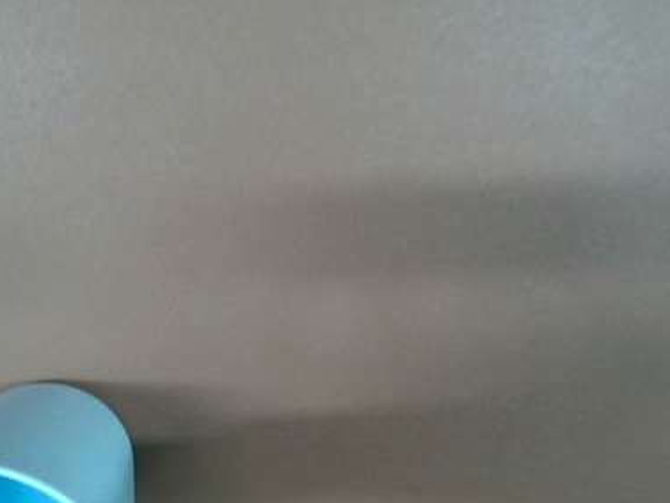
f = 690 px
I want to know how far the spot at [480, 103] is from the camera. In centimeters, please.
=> 23.0cm.
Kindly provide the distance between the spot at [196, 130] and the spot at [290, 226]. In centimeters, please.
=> 4.3cm.
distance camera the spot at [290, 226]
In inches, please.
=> 8.9in.
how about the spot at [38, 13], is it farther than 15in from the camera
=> No.
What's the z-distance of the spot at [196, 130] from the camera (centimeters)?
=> 21.8cm.
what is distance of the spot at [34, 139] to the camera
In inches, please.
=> 8.3in.
